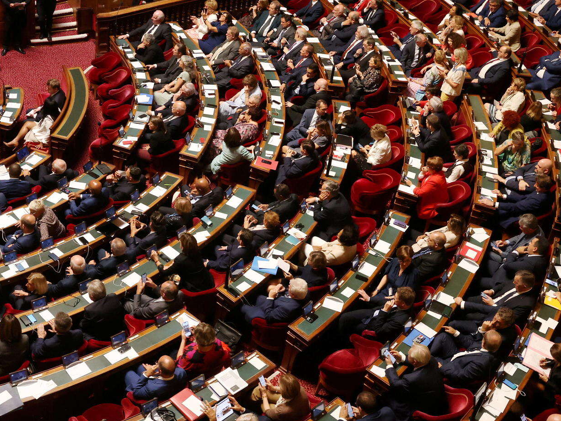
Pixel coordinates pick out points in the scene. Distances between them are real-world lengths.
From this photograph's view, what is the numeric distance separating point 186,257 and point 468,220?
373 centimetres

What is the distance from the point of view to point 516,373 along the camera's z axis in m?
7.57

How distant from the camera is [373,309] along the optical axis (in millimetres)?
8345

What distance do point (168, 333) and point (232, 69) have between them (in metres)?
6.14

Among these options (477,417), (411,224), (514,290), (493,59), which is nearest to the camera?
(477,417)

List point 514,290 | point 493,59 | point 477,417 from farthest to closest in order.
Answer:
point 493,59, point 514,290, point 477,417

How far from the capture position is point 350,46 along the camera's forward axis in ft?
43.7

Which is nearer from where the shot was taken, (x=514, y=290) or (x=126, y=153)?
(x=514, y=290)

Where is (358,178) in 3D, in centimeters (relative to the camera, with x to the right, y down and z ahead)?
(102, -42, 1069)

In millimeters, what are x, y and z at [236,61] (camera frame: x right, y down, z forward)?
(-727, -2429, 13043)

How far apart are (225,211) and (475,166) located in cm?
338

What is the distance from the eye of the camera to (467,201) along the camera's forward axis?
33.1 feet

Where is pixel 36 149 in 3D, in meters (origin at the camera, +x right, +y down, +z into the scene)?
(-3.52, -0.89, 11.41)

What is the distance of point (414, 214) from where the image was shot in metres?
9.99

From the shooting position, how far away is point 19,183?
33.6 ft

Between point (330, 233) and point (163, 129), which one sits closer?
point (330, 233)

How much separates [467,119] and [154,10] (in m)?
6.53

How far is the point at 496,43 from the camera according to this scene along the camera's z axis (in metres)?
13.7

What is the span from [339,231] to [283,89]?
386 cm

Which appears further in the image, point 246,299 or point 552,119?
point 552,119

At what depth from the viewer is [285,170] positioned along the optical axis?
10617 millimetres

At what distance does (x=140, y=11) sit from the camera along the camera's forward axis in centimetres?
1465

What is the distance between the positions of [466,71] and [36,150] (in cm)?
634
